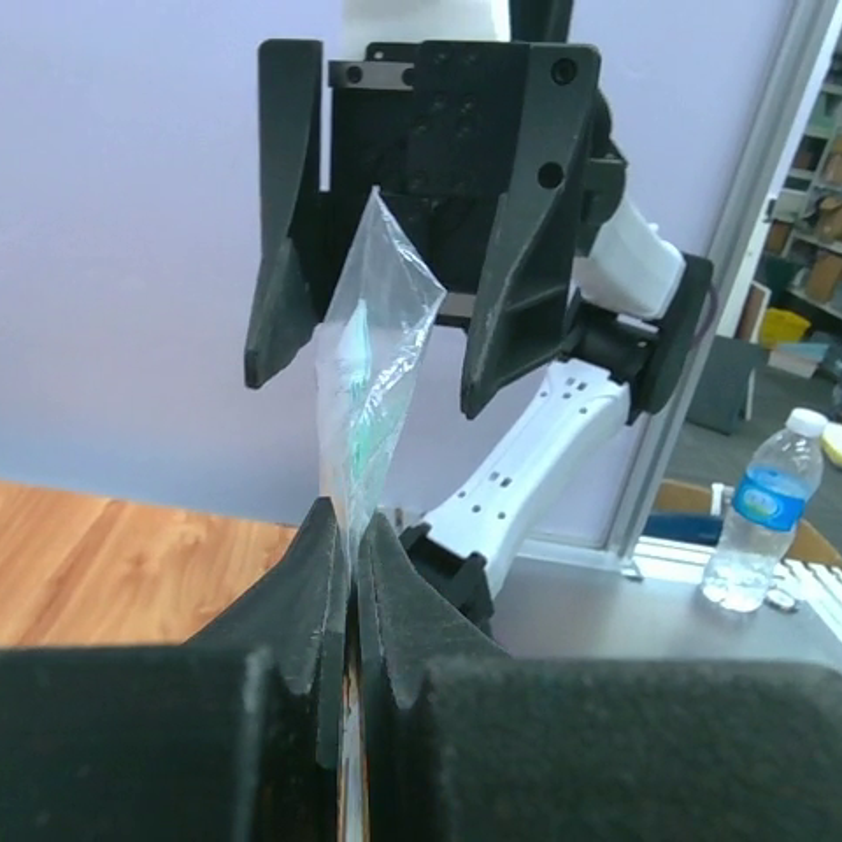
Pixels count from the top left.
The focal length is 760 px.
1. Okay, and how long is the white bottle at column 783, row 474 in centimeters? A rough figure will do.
22 centimeters
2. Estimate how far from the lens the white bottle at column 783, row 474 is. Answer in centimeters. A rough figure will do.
75 centimeters
